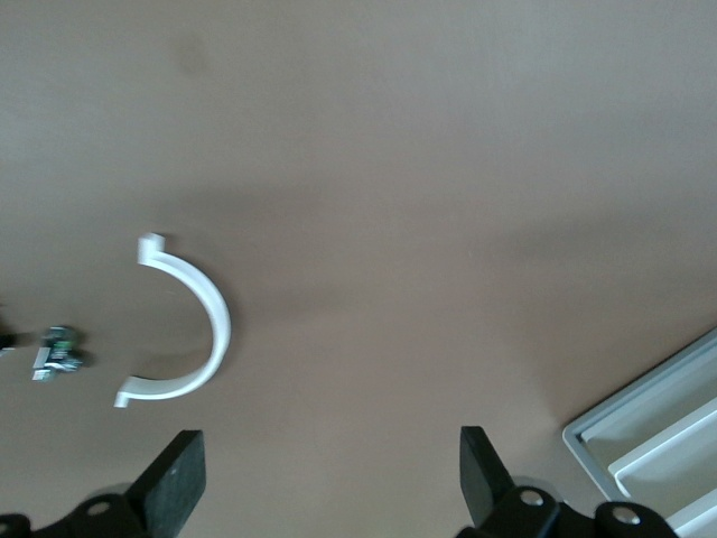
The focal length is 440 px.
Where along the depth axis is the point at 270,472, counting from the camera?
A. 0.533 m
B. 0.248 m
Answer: A
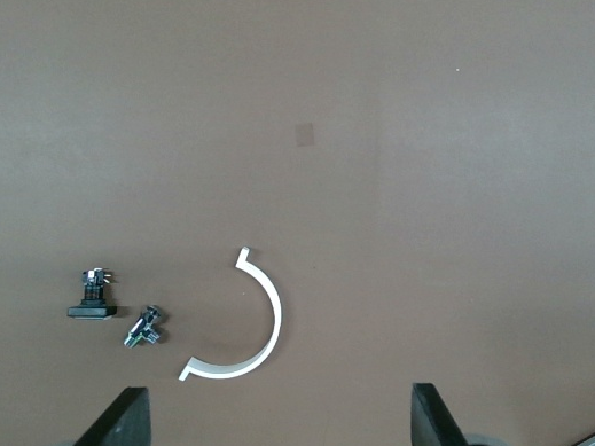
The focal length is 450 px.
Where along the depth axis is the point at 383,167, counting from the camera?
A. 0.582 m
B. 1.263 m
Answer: A
